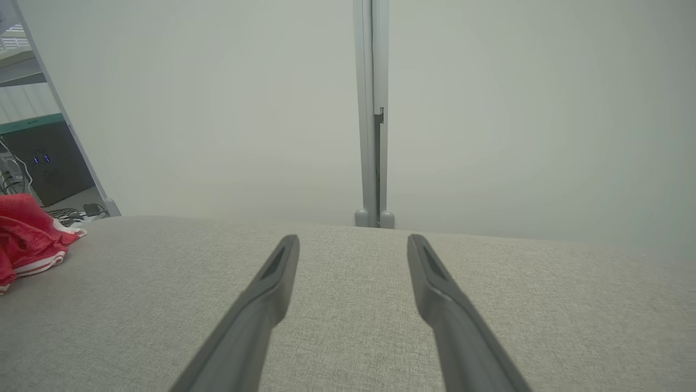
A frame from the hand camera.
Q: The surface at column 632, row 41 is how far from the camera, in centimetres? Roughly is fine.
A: Roughly 44 centimetres.
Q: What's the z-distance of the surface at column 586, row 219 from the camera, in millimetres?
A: Roughly 600 millimetres.
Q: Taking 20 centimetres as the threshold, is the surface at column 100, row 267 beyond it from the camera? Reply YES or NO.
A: YES.
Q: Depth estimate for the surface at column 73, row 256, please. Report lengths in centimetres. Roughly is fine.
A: Roughly 39 centimetres.
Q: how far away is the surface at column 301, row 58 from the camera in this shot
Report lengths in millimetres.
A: Roughly 601 millimetres.
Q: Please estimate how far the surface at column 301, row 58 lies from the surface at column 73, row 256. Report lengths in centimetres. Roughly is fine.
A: Roughly 56 centimetres.
